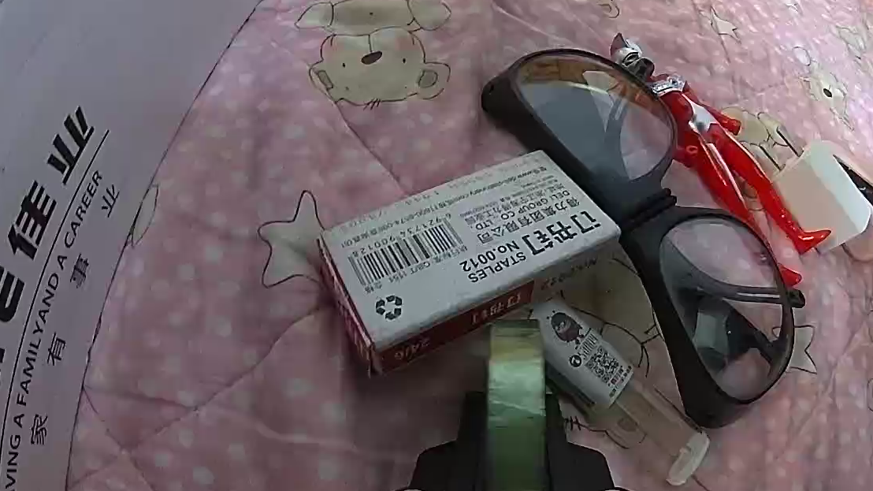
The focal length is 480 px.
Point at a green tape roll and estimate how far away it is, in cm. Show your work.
Location: (514, 372)
Endpoints: (487, 425), (544, 425)
Size in the image = 544 − 487 = 57 px
Physical size ≈ 1.0 cm
Distance from the camera = focal length × physical size ÷ size in the image = 480 × 1.0 ÷ 57 = 8.4 cm
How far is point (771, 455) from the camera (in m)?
0.144
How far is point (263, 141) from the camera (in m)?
0.131
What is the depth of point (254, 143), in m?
0.130
